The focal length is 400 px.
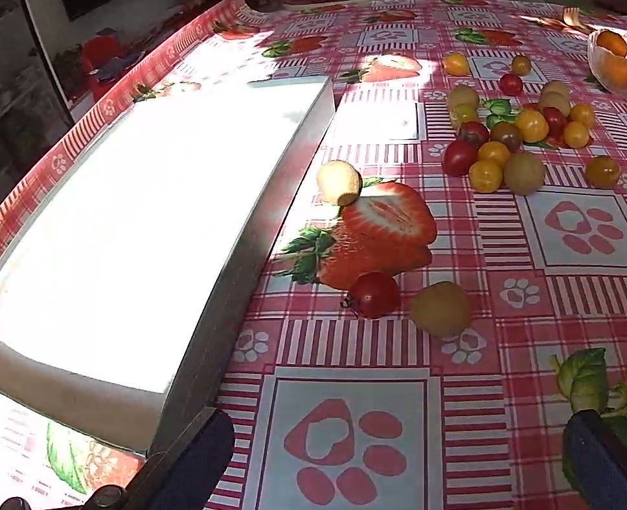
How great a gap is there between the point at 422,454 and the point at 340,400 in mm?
40

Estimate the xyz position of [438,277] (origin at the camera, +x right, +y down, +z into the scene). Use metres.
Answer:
(0.060, 0.010, 0.184)

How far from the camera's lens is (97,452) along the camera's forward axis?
157mm

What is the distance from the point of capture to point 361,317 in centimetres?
17.8

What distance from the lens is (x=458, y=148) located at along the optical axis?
22.3 centimetres

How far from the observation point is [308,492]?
129mm

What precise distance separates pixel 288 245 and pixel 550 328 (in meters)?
0.14

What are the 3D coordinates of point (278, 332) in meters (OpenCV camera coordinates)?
(-0.017, 0.035, 0.182)

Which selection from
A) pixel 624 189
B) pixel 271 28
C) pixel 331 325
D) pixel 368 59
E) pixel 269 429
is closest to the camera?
pixel 269 429

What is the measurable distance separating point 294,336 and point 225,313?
1.30 inches

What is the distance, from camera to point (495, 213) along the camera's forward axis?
20.5 centimetres

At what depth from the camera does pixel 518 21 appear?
0.47 metres

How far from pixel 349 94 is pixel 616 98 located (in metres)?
0.26

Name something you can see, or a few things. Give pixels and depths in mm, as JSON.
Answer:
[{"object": "red tomato", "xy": [373, 295], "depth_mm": 167}, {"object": "brownish fruit", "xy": [441, 308], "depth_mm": 152}, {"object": "white tray", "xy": [135, 236], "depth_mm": 252}]

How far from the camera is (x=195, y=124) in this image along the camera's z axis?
0.35 m

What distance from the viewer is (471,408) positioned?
0.448 ft

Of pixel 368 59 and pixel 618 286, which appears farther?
pixel 368 59

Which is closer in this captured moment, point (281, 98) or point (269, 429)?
point (269, 429)
